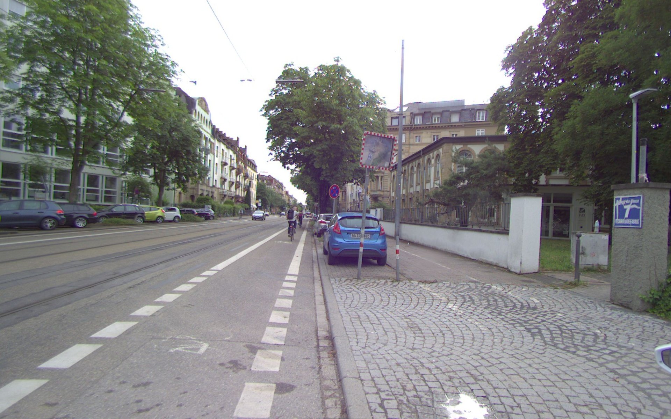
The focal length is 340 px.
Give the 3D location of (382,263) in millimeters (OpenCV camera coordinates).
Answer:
(1256, 1403, 9835)

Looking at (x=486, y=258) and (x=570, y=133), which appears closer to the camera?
(x=486, y=258)

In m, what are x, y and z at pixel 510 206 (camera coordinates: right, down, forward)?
(4.43, -0.15, 8.84)

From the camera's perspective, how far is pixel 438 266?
9243mm

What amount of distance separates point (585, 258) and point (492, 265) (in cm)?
244

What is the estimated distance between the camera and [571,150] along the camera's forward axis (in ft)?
56.3

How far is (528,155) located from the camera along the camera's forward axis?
790 inches

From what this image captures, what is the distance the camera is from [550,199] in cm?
2729

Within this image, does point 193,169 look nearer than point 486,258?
No

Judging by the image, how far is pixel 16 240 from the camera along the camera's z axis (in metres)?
11.2

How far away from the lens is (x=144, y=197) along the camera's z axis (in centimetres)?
4160

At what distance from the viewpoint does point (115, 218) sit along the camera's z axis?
23.8 meters

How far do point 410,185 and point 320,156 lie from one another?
20.8 meters

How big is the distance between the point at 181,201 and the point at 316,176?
2678 centimetres

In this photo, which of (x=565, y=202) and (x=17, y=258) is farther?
(x=565, y=202)

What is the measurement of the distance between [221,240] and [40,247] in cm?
577

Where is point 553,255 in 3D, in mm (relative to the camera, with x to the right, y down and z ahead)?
(6933, 1342, 11067)

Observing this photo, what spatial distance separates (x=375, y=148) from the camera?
7449 mm

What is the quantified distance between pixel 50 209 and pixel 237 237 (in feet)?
32.0

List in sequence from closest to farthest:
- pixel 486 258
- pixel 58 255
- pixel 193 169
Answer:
pixel 58 255 → pixel 486 258 → pixel 193 169

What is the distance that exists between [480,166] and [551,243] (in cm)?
705

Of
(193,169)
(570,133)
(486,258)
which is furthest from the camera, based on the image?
(193,169)

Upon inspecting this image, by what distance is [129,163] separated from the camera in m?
33.7
